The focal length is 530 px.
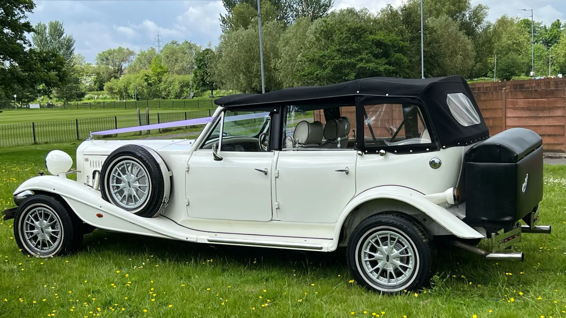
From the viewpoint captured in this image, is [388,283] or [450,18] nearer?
[388,283]

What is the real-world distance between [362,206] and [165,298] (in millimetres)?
1995

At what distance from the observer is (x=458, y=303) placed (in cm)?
437

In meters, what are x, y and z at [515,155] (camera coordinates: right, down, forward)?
(1.89, -0.03, 4.28)

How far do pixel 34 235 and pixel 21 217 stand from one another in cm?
26

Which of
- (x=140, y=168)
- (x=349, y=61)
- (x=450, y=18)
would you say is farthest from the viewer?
(x=450, y=18)

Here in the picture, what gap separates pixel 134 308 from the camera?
15.0ft

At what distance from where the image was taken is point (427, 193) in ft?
15.2

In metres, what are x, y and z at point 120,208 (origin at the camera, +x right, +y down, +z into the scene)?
(-1.80, 0.54, 5.81)

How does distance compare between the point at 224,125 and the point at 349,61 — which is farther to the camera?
the point at 349,61

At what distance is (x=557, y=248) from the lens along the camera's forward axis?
580cm

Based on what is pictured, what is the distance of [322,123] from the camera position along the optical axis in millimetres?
5488

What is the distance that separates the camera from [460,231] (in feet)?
14.4

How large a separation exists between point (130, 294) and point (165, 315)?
2.00 ft

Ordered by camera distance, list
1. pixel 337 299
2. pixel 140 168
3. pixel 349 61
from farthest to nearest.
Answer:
pixel 349 61, pixel 140 168, pixel 337 299

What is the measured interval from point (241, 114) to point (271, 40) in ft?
188

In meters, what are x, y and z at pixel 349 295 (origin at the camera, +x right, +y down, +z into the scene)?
(0.60, 1.22, 4.71)

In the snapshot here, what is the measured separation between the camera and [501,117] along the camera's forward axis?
53.0 feet

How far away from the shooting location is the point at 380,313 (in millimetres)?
4230

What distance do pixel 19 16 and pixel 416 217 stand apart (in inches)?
795

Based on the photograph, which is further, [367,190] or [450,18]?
[450,18]

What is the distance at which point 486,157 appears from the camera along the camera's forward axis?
4.39m

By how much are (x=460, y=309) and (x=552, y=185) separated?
6.53 m
